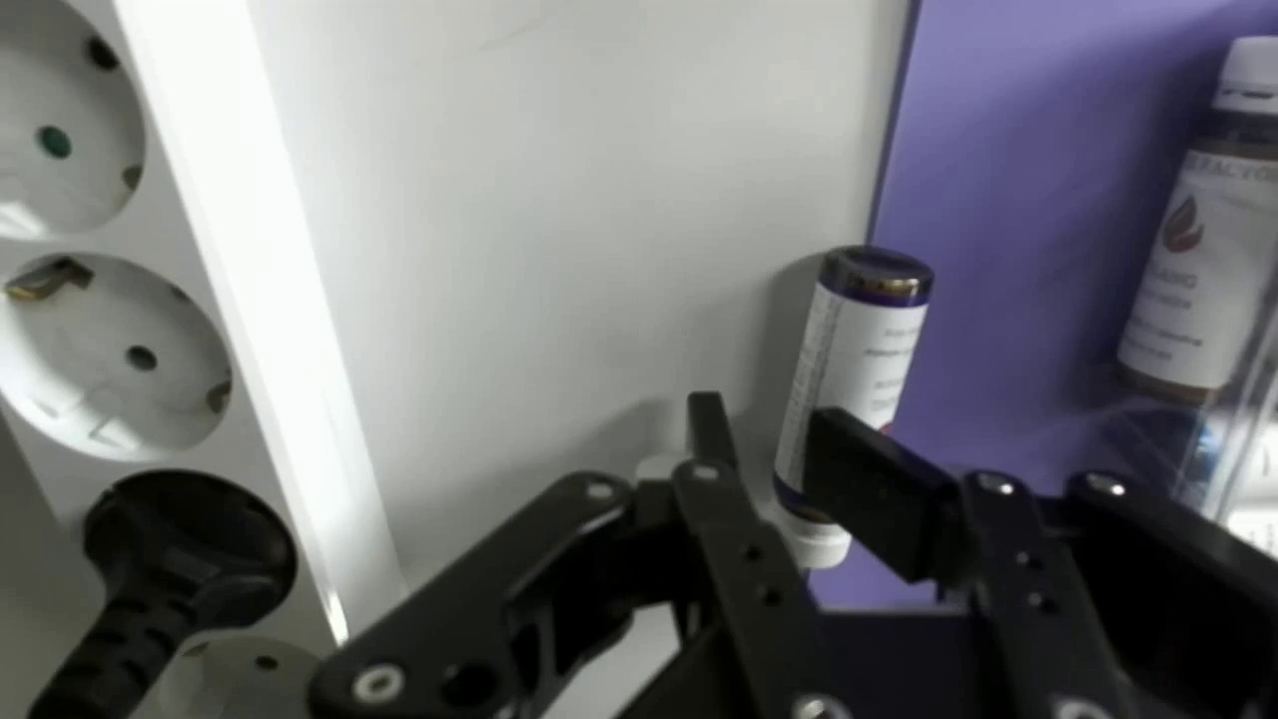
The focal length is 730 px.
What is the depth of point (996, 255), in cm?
17.4
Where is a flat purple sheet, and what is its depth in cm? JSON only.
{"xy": [983, 440], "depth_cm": 19.6}
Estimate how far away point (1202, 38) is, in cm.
15.7
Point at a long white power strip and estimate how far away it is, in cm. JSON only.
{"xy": [230, 230], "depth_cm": 12.9}
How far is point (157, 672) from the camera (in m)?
0.12
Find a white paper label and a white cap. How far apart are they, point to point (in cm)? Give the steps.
White paper label: at (848, 373), depth ≈ 16.2 cm
White cap: at (813, 547), depth ≈ 9.9 cm
Gap in the image plane ≈ 3.2 cm
Depth gap = 16.2 - 9.9 = 6.3 cm
Total distance = sqrt(gap in the image plane^2 + depth gap^2) = sqrt(3.2^2 + 6.3^2) = 7.1 cm
